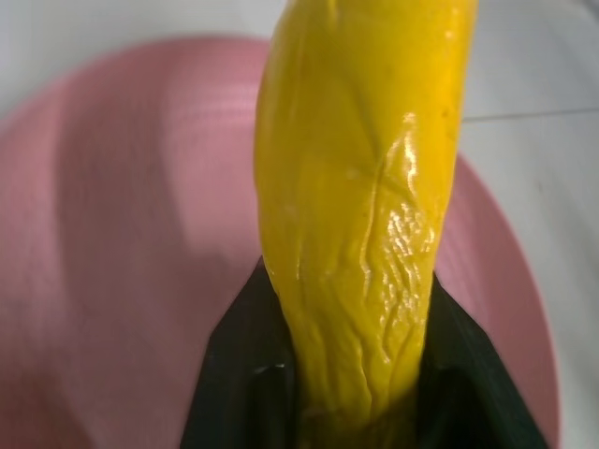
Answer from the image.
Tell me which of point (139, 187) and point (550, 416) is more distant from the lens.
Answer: point (550, 416)
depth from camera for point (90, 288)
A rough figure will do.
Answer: roughly 0.10 m
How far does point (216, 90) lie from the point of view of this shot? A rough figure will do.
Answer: roughly 0.15 m
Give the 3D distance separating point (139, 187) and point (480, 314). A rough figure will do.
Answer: roughly 0.15 m
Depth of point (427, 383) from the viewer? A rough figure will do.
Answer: roughly 0.06 m
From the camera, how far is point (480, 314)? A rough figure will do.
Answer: roughly 0.17 m
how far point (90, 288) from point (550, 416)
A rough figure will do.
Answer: roughly 0.18 m
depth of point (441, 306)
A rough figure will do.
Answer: roughly 0.07 m
